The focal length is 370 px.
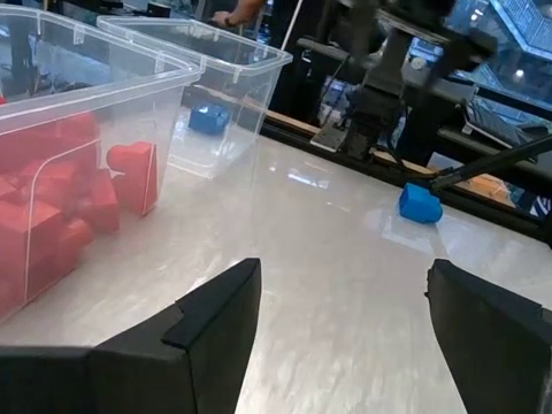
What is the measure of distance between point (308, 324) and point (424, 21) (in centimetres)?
34.0

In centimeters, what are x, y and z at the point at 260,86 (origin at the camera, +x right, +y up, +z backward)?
(-2.0, 16.3, -50.8)

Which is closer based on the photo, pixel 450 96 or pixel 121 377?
pixel 121 377

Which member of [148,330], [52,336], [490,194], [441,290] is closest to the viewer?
[148,330]

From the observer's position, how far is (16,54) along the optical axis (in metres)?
0.362

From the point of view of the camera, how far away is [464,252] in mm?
491

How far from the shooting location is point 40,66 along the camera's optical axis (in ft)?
1.250

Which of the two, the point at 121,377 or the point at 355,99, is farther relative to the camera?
the point at 355,99

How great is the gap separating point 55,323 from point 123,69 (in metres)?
0.238

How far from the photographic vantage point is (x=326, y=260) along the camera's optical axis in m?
0.395

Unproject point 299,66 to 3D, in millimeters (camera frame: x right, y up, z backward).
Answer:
(65, 380, -1007)

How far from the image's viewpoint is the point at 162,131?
35.2 centimetres

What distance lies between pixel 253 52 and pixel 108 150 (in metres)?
0.378

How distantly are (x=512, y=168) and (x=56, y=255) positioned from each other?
2.897ft

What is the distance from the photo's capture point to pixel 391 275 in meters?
0.402

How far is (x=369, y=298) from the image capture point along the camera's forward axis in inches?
14.16

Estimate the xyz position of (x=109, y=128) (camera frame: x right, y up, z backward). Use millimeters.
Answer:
(-117, 56, -271)

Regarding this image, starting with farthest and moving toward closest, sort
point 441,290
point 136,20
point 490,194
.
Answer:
point 490,194, point 136,20, point 441,290

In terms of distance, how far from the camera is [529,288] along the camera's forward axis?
45.4 cm

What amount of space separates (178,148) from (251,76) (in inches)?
5.07

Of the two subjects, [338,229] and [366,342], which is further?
[338,229]

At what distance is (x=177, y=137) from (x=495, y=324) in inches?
17.37

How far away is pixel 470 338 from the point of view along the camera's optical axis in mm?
77
